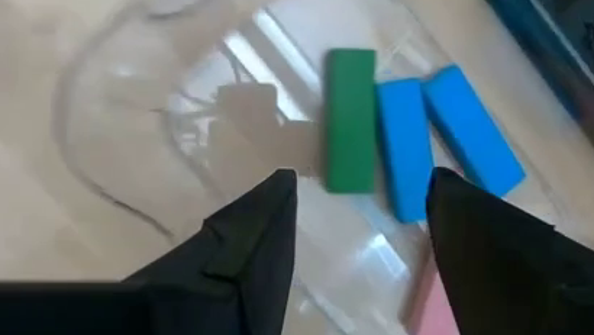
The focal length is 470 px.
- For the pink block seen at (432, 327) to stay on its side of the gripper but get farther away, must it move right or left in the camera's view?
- right
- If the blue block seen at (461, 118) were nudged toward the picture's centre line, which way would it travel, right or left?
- left
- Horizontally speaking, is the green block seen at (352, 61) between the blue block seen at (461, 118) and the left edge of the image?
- yes
